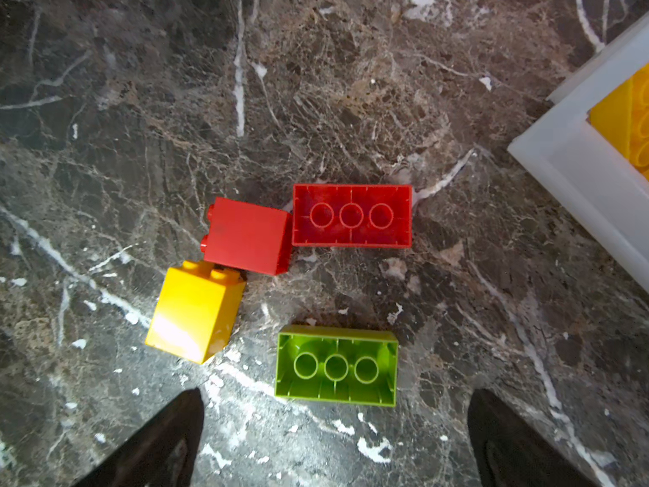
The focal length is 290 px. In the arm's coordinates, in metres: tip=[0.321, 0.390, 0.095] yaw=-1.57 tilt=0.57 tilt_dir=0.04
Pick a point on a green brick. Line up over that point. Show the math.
Green brick: at (335, 364)
Where the gripper would land: (337, 354)
Offset right in the image ≈ -0.001 m
Offset up in the image ≈ -0.006 m
Image right, in the arm's axes = (cos(yaw), sin(yaw)) = (cos(-1.57), sin(-1.57)) = (0.001, -1.000)
Image up, in the arm's axes = (-sin(yaw), cos(yaw)) = (1.000, 0.001)
Move = offset right · image right + offset up · image up = -0.001 · (0.001, -1.000) + (-0.006) · (1.000, 0.001) = (-0.006, 0.001) m
Target = tip + move = (0.321, 0.390) + (-0.006, 0.001) = (0.315, 0.391) m
Distance to move = √((-0.006)² + 0.001²) = 0.006 m
Lined up before the move (within 0.02 m)? 0.006 < 0.02, so yes
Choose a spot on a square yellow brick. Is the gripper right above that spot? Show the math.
Square yellow brick: at (202, 291)
Where the gripper would land: (337, 354)
Offset right in the image ≈ -0.068 m
Offset up in the image ≈ 0.031 m
Image right, in the arm's axes = (cos(yaw), sin(yaw)) = (cos(-1.57), sin(-1.57)) = (0.001, -1.000)
Image up, in the arm's axes = (-sin(yaw), cos(yaw)) = (1.000, 0.001)
Move = offset right · image right + offset up · image up = -0.068 · (0.001, -1.000) + 0.031 · (1.000, 0.001) = (0.031, 0.068) m
Target = tip + move = (0.321, 0.390) + (0.031, 0.068) = (0.352, 0.458) m
Distance to move = √(0.031² + 0.068²) = 0.075 m
Lined up (within 0.02 m)? 0.075 ≥ 0.02, so no
